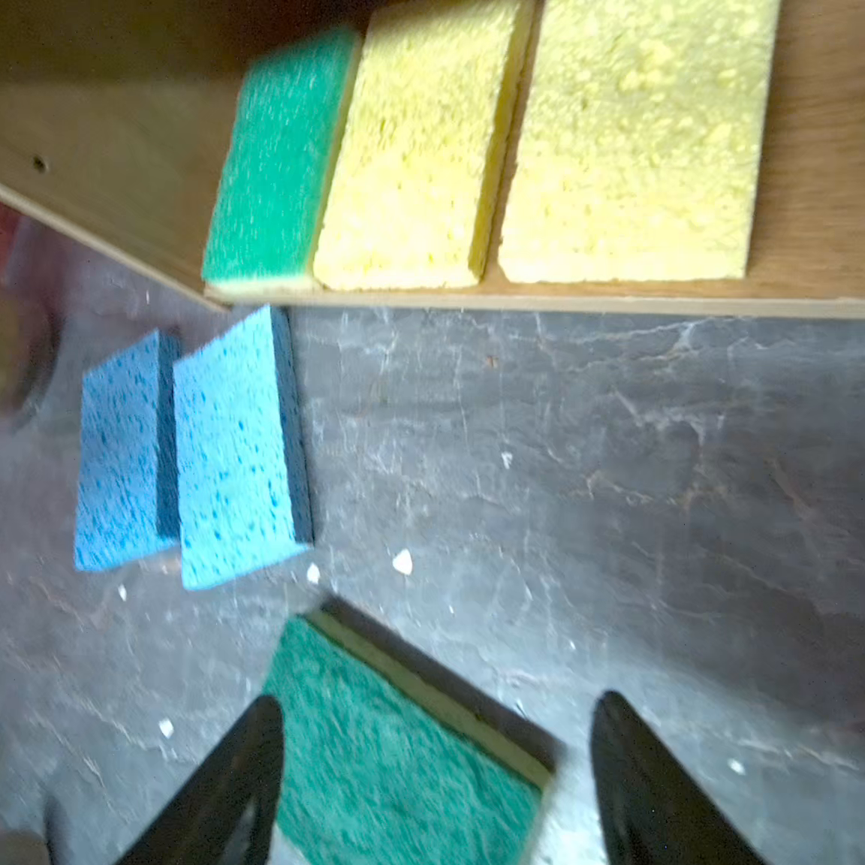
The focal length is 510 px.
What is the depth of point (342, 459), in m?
0.24
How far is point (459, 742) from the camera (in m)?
0.17
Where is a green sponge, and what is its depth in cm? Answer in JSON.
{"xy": [300, 79], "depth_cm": 24.4}
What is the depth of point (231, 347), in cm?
27.5
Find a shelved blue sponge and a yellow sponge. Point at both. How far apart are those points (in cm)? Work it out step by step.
Shelved blue sponge: pixel (245, 517), depth: about 24.4 cm
Yellow sponge: pixel (431, 114), depth: about 20.5 cm
Difference across the image: about 18.2 cm
Depth difference = 24.4 - 20.5 = 3.9 cm
Distance = sqrt(difference across the image^2 + depth difference^2) = sqrt(18.2^2 + 3.9^2) = 18.6 cm
